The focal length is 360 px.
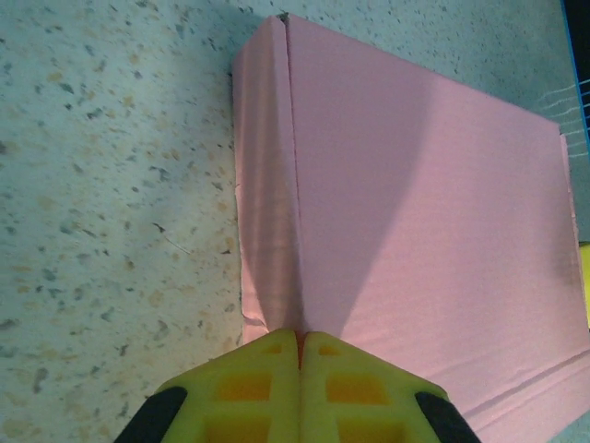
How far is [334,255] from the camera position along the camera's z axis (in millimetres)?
101

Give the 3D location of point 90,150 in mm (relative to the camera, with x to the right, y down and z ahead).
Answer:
(-52, -18, 90)

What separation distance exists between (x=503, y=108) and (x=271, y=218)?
0.14 meters

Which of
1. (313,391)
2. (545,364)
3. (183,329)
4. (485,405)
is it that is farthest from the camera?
(545,364)

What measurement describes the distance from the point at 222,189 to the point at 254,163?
14 millimetres

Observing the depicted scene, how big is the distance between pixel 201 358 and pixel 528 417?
15.1 centimetres

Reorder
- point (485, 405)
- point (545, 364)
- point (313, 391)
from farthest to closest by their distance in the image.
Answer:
point (545, 364), point (485, 405), point (313, 391)

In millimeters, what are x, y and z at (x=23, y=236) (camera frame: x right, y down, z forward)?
(-60, 3, 79)

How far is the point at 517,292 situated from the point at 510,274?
0.01m

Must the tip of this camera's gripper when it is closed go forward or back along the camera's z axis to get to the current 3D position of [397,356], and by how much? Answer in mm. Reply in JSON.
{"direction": "forward", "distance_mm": 20}

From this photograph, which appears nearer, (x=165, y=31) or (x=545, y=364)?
(x=165, y=31)

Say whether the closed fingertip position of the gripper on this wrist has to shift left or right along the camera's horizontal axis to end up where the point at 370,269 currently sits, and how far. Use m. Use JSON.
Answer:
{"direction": "right", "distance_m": 0.022}

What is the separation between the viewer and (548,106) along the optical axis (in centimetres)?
38.8

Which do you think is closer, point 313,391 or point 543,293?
point 313,391

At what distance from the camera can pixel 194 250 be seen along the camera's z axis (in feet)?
0.34

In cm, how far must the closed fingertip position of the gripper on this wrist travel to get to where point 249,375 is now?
2.5

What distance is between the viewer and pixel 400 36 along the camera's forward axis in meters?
0.20

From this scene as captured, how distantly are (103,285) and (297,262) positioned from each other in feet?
0.16

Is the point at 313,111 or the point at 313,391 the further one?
the point at 313,111

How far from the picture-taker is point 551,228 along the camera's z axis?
7.49 inches

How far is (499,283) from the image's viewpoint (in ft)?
0.50

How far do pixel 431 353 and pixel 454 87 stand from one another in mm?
105

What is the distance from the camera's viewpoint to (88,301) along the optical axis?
8.5 cm

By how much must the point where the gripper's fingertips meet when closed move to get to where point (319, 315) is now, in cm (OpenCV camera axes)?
(0.5, -0.9, 0.3)

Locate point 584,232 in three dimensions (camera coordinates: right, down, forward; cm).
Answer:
(34.2, 1.3, 41.9)

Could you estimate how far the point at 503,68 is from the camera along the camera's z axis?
12.15 inches

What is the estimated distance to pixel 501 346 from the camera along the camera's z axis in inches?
5.91
